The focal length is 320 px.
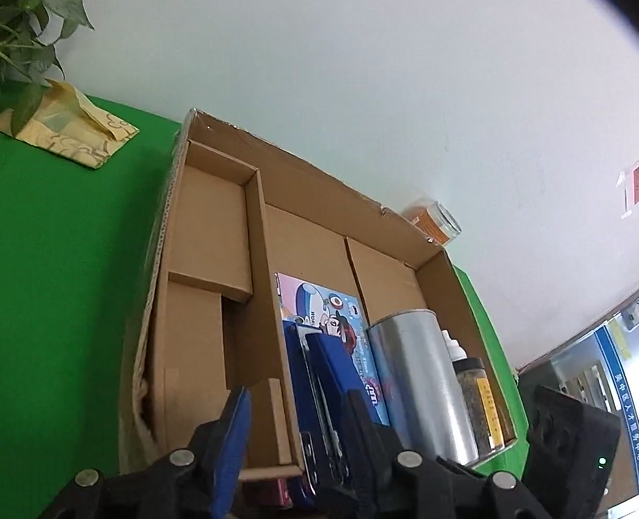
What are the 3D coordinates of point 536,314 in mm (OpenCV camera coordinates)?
(1012, 209, 1241)

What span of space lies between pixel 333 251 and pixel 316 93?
0.833ft

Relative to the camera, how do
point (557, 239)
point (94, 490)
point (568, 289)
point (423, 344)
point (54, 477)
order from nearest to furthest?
point (94, 490)
point (54, 477)
point (423, 344)
point (557, 239)
point (568, 289)

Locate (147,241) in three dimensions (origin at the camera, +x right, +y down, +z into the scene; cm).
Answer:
(-15.5, -2.1, 26.6)

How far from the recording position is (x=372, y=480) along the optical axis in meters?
0.07

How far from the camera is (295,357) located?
8.31 inches

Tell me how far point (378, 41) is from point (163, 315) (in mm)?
471

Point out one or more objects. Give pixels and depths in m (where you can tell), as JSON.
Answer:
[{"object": "stapler", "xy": [319, 384], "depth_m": 0.199}, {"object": "yellow paper bag", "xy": [67, 127], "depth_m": 0.280}, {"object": "brown spice jar", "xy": [482, 395], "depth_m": 0.296}, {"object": "glass jar", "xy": [435, 219]}, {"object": "white bottle", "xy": [456, 350]}, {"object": "silver can", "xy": [419, 384], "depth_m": 0.263}]

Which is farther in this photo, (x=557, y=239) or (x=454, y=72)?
(x=557, y=239)

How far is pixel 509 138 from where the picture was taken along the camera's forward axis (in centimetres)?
55.1

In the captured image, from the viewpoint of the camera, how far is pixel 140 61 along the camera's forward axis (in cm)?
35.4

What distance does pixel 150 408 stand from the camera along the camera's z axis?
0.399 feet

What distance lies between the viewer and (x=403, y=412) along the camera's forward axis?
0.834ft

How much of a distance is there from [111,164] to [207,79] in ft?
0.69

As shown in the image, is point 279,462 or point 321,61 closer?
point 279,462

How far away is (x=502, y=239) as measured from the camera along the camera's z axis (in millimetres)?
797

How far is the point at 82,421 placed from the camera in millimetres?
145

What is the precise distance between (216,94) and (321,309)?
367mm
